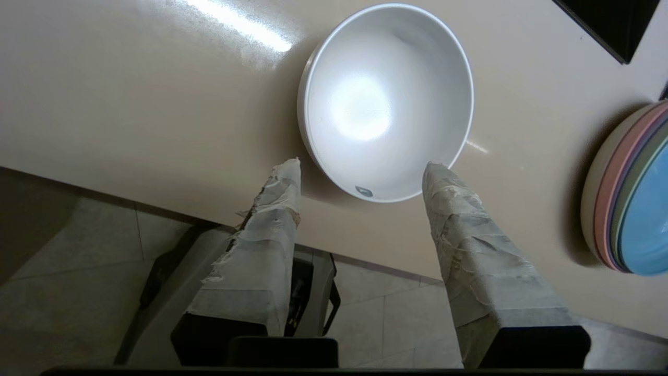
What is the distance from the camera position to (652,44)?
336 millimetres

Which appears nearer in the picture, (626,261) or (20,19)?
(20,19)

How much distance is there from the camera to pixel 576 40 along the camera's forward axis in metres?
0.295

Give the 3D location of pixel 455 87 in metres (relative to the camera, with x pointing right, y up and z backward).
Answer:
(0.078, 0.068, -0.216)

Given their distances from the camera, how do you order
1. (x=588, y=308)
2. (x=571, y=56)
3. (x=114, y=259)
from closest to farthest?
(x=571, y=56), (x=588, y=308), (x=114, y=259)

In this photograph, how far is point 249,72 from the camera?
0.205 meters

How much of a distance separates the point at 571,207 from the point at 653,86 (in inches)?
6.01

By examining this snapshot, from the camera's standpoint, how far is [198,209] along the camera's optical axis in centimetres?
21.7

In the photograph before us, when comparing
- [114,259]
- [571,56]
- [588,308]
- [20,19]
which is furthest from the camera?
[114,259]

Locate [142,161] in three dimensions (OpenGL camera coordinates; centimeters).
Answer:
(-11.3, 1.9, -19.8)

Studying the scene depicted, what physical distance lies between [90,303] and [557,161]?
1272 mm

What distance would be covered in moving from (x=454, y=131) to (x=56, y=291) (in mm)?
1242

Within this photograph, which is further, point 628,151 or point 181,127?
point 628,151

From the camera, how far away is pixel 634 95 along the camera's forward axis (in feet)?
1.143

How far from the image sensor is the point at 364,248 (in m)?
0.275

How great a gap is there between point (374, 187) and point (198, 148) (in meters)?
0.111

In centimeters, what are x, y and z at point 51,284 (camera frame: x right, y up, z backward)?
(-83.5, -27.0, -99.1)

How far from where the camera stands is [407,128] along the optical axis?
235 mm

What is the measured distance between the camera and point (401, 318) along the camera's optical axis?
152.1cm

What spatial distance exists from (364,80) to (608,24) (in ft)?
0.842

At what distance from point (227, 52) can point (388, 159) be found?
0.121m

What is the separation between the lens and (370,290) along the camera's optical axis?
1416 millimetres

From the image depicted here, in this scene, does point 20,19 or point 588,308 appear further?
point 588,308
